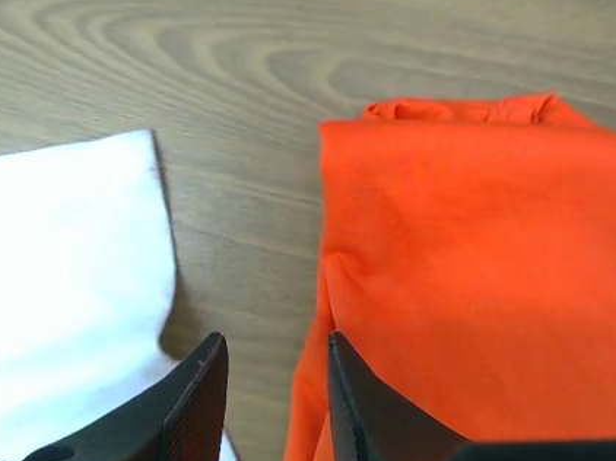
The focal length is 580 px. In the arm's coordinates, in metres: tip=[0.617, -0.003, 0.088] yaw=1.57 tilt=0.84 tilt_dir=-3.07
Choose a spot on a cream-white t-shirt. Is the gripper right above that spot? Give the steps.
Cream-white t-shirt: pixel (2, 282)
Spot straight below the gripper: (293, 317)
Offset right in the picture ≈ -0.112 m
Offset up in the picture ≈ 0.013 m
Picture right, in the arm's axes = (cos(yaw), sin(yaw)) = (cos(1.57), sin(1.57)) = (0.001, 1.000)
Picture up, in the arm's axes = (-sin(yaw), cos(yaw)) = (-1.000, 0.001)
Move = offset right × picture right + offset up × picture up = -0.112 × (0.001, 1.000) + 0.013 × (-1.000, 0.001) = (-0.013, -0.112) m
Target = tip + move = (0.617, -0.003) + (-0.013, -0.112) = (0.604, -0.115) m
Distance to move = √((-0.013)² + (-0.112)²) = 0.113 m
Lined up (within 0.02 m)? 0.113 ≥ 0.02, so no
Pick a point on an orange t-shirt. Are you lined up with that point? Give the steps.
Orange t-shirt: pixel (527, 296)
Spot straight below the gripper: (293, 317)
Offset right in the picture ≈ 0.076 m
Offset up in the picture ≈ 0.009 m
Picture right, in the arm's axes = (cos(yaw), sin(yaw)) = (cos(1.57), sin(1.57)) = (0.001, 1.000)
Picture up, in the arm's axes = (-sin(yaw), cos(yaw)) = (-1.000, 0.001)
Move = offset right × picture right + offset up × picture up = 0.076 × (0.001, 1.000) + 0.009 × (-1.000, 0.001) = (-0.009, 0.076) m
Target = tip + move = (0.617, -0.003) + (-0.009, 0.076) = (0.608, 0.073) m
Distance to move = √((-0.009)² + 0.076²) = 0.077 m
Lined up (within 0.02 m)? 0.077 ≥ 0.02, so no
